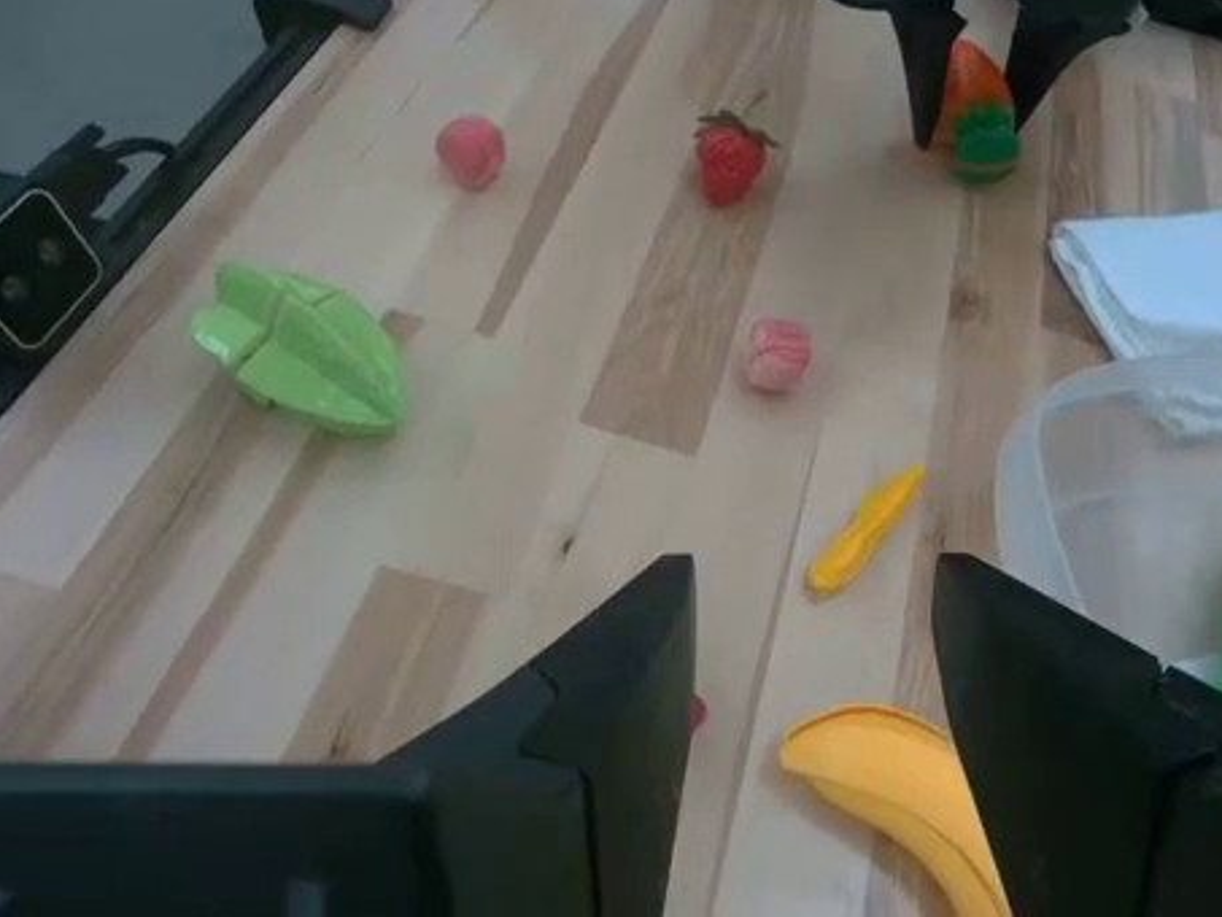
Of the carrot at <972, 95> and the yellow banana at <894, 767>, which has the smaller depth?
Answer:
The yellow banana, by the look of it.
